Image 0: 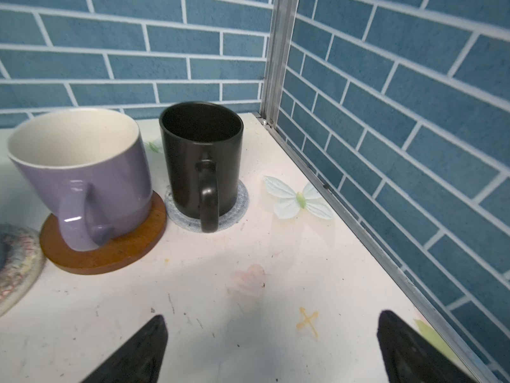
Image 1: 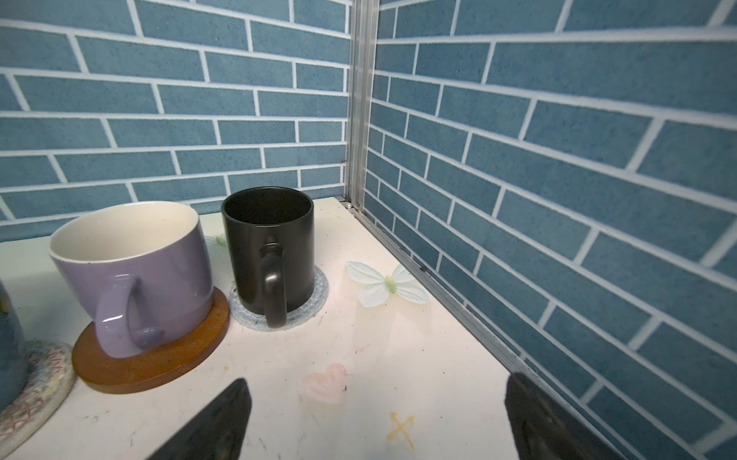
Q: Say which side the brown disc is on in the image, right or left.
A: left
